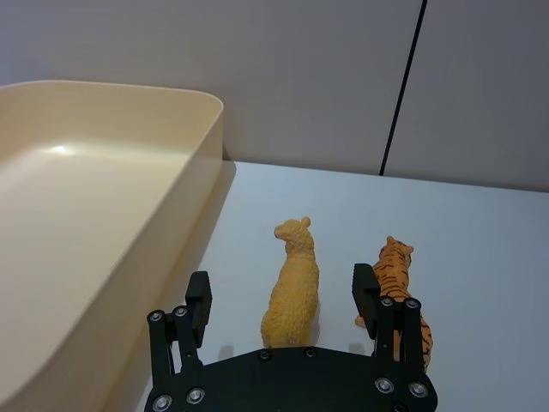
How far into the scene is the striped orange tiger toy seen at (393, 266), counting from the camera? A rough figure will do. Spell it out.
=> Two hundred fifteen millimetres
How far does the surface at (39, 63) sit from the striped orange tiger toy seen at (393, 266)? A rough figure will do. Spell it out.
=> Four hundred thirty-four millimetres
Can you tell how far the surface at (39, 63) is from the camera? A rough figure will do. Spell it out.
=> Three hundred eighty-two millimetres
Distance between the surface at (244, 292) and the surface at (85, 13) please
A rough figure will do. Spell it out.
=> Three hundred twenty-nine millimetres
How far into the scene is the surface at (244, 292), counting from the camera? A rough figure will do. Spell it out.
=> Two hundred sixty-two millimetres
